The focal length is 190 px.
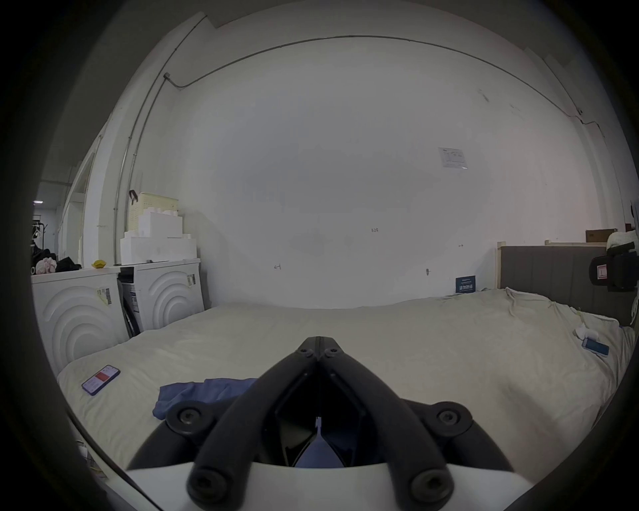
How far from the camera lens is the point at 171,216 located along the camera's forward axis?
998 millimetres

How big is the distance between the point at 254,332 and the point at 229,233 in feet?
2.712

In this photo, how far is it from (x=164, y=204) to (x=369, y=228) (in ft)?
4.905

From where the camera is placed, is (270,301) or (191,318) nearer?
(191,318)

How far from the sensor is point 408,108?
1.059 meters

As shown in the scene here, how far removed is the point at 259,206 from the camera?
4.100 feet

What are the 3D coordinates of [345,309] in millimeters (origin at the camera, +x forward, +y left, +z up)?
(1080, -152, -315)

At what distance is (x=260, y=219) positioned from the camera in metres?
1.252

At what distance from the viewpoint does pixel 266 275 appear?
4.133 feet

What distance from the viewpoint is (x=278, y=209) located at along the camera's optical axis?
123.0cm

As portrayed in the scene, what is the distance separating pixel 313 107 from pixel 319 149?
40.9 centimetres

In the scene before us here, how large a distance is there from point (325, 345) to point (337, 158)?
1282mm

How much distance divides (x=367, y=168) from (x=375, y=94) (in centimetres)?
71.2

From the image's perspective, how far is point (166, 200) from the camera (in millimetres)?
1096

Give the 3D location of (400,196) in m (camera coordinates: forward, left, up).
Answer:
(1.111, -0.521, 0.389)

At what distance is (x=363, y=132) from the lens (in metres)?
1.124

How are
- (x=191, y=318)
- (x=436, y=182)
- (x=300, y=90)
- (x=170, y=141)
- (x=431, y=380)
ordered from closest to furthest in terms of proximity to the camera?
(x=431, y=380), (x=191, y=318), (x=436, y=182), (x=300, y=90), (x=170, y=141)

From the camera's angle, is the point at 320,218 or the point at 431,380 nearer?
the point at 431,380

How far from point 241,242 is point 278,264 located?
0.329 m

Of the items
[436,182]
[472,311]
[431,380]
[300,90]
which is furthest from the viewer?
[300,90]

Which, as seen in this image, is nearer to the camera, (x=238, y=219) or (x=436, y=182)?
(x=436, y=182)

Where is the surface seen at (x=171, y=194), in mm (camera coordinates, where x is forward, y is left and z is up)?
(1389, 1427, 599)

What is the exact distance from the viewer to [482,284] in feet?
3.389
